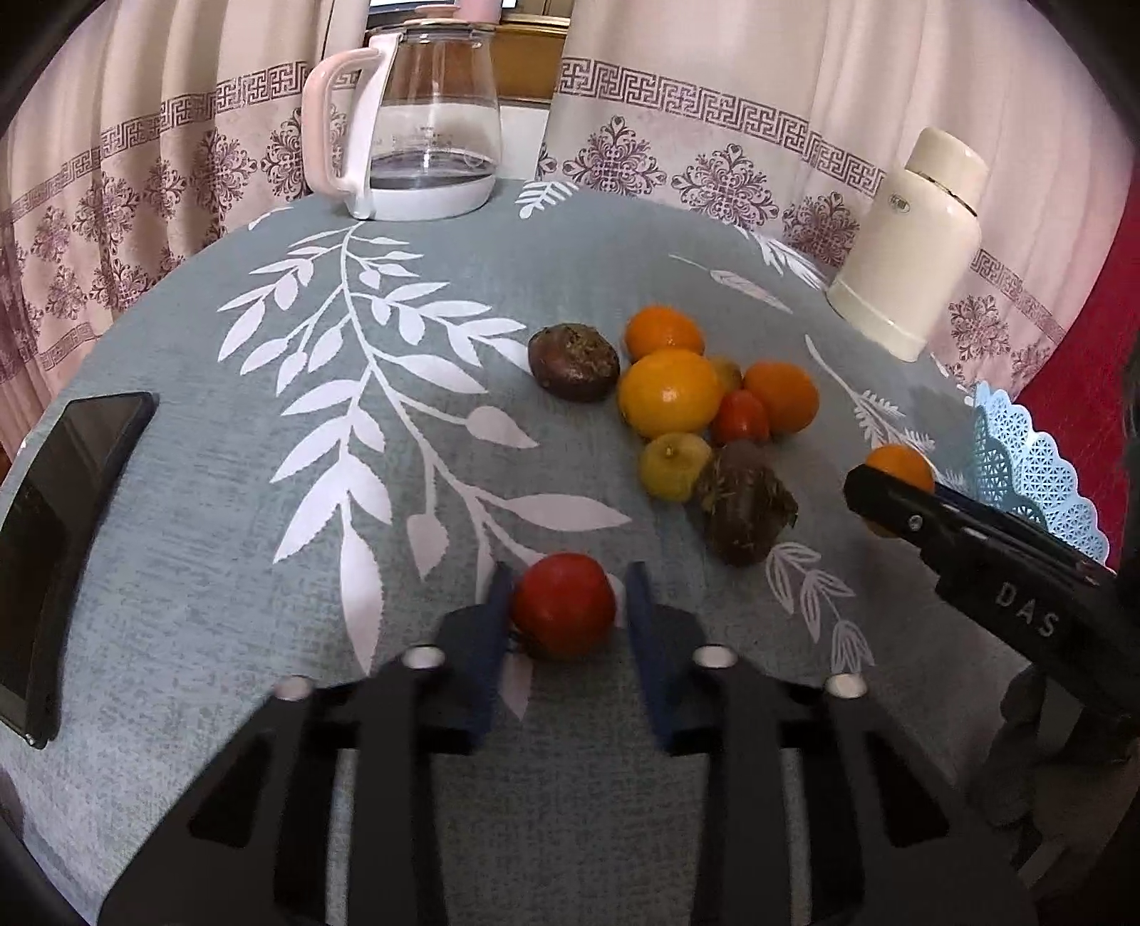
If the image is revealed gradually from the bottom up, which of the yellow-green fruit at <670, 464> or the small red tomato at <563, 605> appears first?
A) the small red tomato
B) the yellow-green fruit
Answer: A)
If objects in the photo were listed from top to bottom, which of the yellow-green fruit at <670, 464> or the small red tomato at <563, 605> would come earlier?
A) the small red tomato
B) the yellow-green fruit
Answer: B)
